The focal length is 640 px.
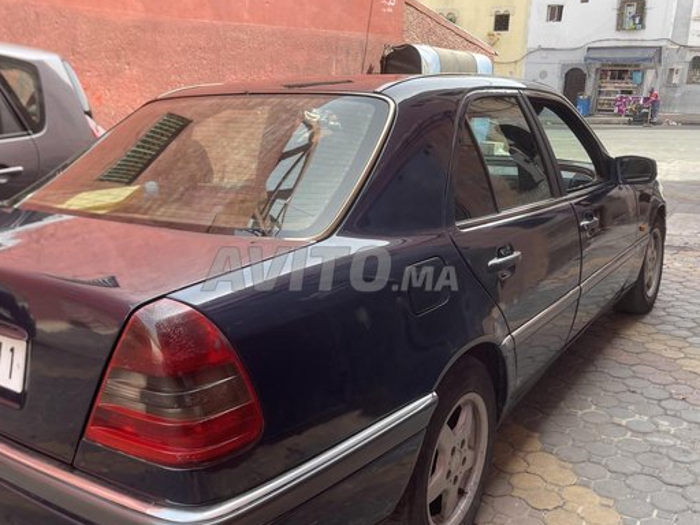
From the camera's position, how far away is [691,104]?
33110mm

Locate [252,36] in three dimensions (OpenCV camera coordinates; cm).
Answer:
(-134, -309, 877)

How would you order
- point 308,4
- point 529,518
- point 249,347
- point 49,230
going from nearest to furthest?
point 249,347 → point 49,230 → point 529,518 → point 308,4

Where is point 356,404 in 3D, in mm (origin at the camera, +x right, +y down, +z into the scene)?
(15, 351, 1594)

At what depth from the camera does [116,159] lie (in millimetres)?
2327

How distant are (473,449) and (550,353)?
28.2 inches

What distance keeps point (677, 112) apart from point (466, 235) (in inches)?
1410

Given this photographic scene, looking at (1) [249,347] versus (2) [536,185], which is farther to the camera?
(2) [536,185]

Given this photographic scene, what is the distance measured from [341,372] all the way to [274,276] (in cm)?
29

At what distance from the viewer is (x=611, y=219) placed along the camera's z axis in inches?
132

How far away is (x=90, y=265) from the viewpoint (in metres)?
1.50

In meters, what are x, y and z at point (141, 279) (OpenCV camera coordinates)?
(-0.46, 0.04, 1.42)

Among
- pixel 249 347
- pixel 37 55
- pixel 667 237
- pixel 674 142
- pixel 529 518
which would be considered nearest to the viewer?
pixel 249 347

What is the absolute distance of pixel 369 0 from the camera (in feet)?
35.8

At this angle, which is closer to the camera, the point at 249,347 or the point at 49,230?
the point at 249,347

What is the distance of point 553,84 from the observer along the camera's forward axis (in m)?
35.9

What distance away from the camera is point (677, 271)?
562 cm

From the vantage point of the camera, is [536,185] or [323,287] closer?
[323,287]

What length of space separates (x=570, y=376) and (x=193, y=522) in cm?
272

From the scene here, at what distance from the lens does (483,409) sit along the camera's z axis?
2.25 meters

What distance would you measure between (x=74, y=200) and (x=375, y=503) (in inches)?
53.1

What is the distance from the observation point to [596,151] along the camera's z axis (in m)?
3.44

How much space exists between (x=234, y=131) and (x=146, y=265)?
854 mm
